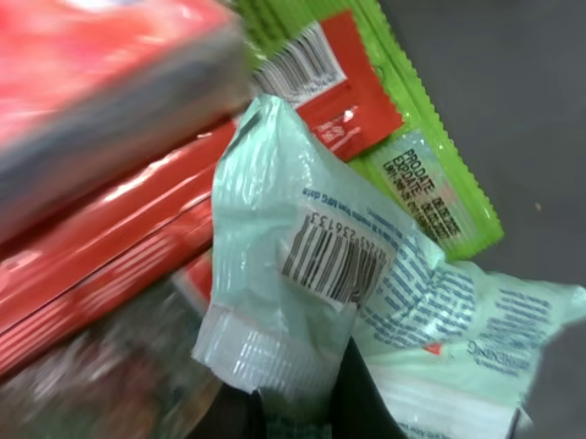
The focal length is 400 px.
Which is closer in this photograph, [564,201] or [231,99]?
[231,99]

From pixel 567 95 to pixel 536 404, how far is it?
0.115m

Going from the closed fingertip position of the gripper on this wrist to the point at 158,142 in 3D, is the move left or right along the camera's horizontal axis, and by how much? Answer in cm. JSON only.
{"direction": "left", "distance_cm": 2.9}

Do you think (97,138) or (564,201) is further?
(564,201)

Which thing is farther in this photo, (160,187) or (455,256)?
(455,256)

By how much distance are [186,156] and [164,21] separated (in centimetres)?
2.7

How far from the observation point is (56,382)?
92mm

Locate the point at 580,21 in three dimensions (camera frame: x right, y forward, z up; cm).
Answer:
(10.4, 13.9, 7.1)

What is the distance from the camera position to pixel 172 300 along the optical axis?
0.095 m

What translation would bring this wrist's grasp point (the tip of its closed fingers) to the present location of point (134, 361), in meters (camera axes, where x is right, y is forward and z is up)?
(-0.040, 0.002, -0.001)

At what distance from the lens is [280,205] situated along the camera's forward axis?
0.262 ft

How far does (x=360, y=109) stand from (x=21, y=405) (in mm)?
108

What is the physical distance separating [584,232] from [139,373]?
0.516 ft

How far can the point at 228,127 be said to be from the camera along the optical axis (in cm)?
8.7

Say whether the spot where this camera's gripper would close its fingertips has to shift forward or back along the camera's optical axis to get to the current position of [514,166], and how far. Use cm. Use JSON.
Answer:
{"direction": "forward", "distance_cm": 4.4}

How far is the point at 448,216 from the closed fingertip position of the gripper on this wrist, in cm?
6.1

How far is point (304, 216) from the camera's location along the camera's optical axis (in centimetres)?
7.9

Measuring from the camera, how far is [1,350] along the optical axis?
84 millimetres

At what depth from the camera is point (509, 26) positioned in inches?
5.34

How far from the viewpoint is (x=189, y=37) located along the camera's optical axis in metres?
0.070

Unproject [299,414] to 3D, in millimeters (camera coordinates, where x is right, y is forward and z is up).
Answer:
(1, 61, -30)

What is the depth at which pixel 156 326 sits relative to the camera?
96mm

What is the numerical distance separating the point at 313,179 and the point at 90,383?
7.2cm

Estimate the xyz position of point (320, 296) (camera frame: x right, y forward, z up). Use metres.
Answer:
(0.005, 0.078, -0.015)

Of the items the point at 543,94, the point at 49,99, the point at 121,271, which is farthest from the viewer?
the point at 543,94

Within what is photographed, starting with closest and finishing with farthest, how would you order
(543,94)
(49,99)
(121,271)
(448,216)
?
(49,99) < (121,271) < (448,216) < (543,94)
